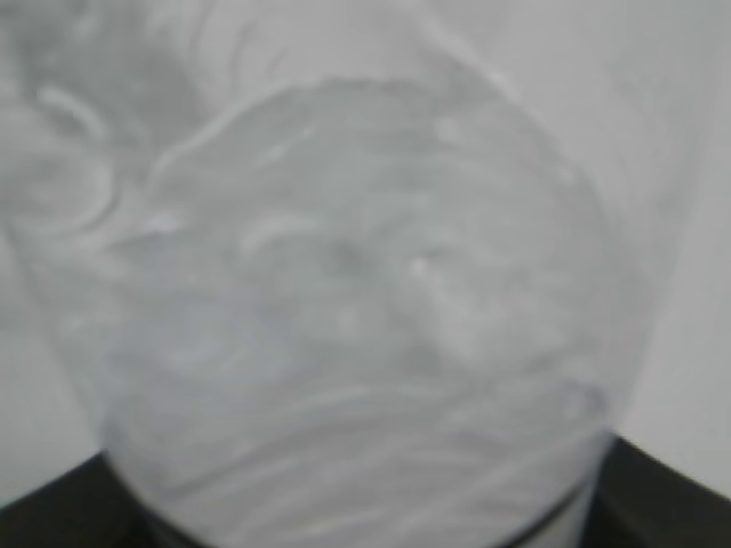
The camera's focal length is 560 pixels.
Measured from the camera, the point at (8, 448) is 0.247m away.
